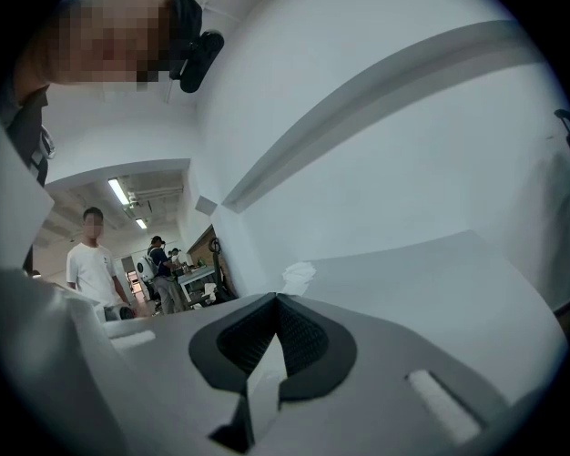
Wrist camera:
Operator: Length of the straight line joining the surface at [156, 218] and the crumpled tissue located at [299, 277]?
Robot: 228.5 inches
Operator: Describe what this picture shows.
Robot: A fisheye view past a black-jawed gripper shows a pale surface with a crumpled white item on it, a person's blurred face close to the camera, and other people standing in a room with white walls.
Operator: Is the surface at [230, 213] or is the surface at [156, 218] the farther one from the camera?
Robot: the surface at [156, 218]
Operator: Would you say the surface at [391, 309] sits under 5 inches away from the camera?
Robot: no
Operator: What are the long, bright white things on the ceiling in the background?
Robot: They are ceiling lights.
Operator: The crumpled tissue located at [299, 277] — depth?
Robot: 25.9 inches
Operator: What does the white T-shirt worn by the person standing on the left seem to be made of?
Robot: Fabric, probably cotton
